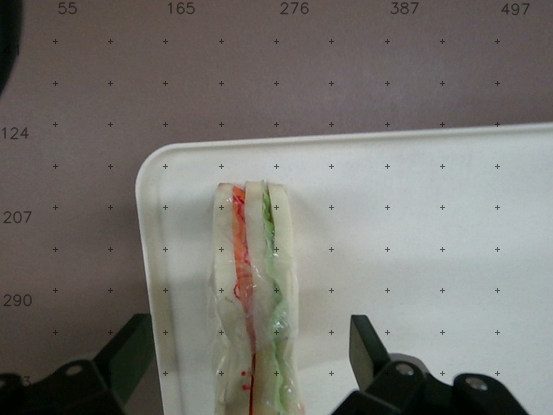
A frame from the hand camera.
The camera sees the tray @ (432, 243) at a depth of 23.8 centimeters.
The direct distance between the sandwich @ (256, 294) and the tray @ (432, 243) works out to 13.2 centimeters.
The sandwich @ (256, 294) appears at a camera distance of 19.7 centimeters.
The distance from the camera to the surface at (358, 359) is 13.1 centimeters.
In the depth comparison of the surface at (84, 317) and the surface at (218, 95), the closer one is the surface at (218, 95).
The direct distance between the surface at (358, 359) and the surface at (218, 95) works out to 18.7 centimeters.
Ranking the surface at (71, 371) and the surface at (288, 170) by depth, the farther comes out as the surface at (288, 170).
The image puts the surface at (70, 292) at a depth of 26.7 centimeters.
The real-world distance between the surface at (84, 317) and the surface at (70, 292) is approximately 2.3 centimeters.
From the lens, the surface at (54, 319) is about 27.2 centimeters away.
